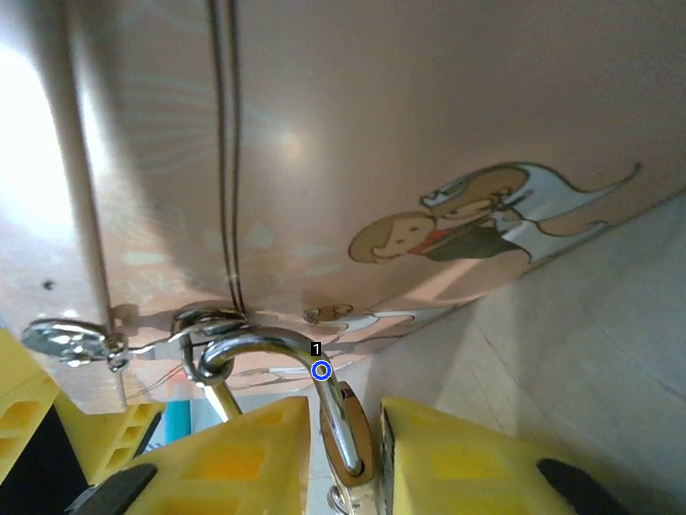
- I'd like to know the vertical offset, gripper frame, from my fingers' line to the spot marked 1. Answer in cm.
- 1.5 centimeters up
